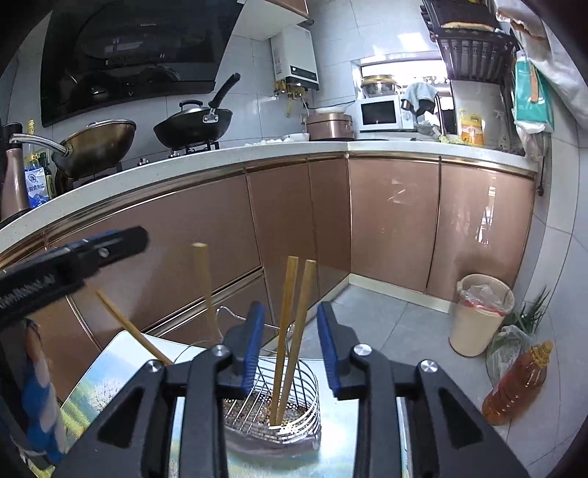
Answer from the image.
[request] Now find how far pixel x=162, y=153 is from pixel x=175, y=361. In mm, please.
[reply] 914 mm
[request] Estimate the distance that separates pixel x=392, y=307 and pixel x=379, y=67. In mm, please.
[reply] 1600 mm
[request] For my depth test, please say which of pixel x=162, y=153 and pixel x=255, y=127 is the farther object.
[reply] pixel x=255, y=127
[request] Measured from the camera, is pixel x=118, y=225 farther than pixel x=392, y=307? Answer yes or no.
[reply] no
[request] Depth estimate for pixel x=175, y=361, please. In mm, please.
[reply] 338 mm
